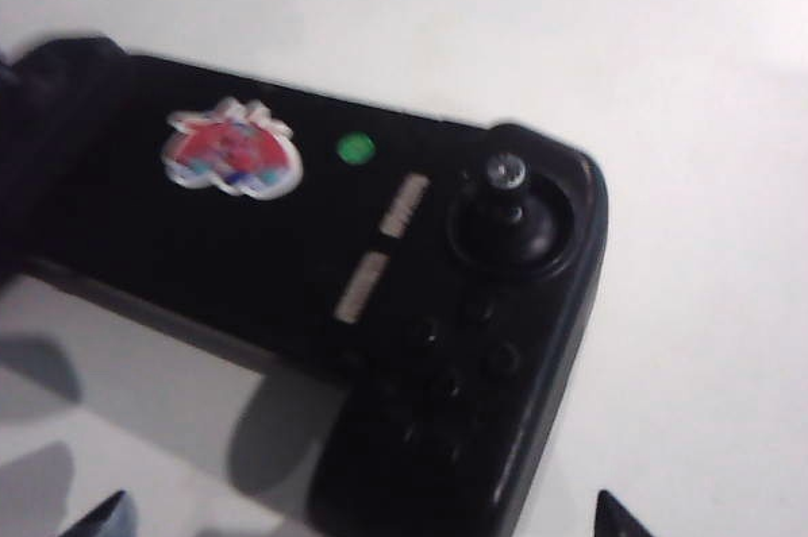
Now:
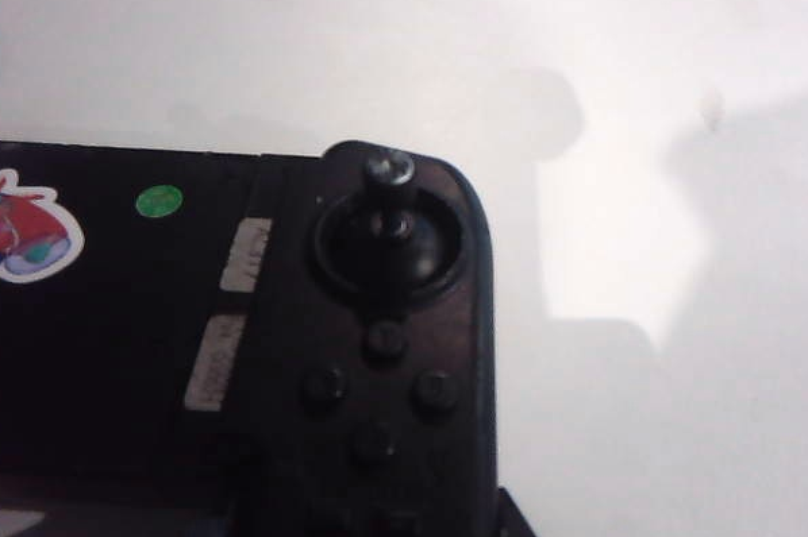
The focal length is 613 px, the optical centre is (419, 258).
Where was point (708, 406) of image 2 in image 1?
out of view
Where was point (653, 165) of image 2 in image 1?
out of view
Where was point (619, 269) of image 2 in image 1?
out of view
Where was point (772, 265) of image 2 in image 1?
out of view
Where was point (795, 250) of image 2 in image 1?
out of view
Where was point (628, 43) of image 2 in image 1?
out of view
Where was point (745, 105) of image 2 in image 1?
out of view
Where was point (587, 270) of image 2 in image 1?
out of view
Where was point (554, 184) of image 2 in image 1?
out of view
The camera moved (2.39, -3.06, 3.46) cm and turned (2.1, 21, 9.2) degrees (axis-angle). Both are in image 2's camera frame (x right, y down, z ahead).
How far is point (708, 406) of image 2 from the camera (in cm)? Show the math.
In image 1: out of view, so can't triangulate
Depth by eye ≈ 15.0 cm
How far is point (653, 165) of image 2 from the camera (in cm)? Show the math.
In image 1: out of view, so can't triangulate
Depth by eye ≈ 18.7 cm
